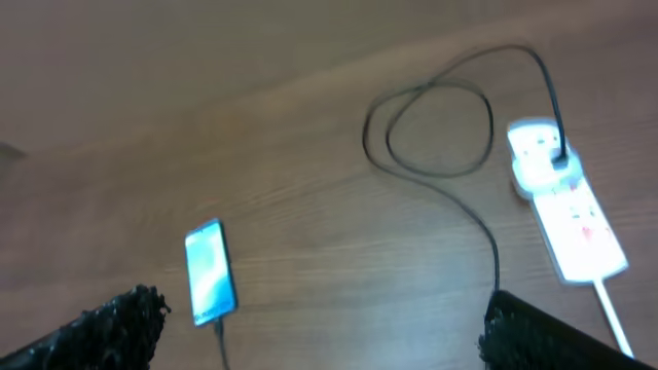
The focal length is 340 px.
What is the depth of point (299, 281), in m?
0.491
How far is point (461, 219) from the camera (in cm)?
45.2
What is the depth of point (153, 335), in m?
0.091
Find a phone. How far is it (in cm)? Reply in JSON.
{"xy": [209, 268], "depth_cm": 54.4}
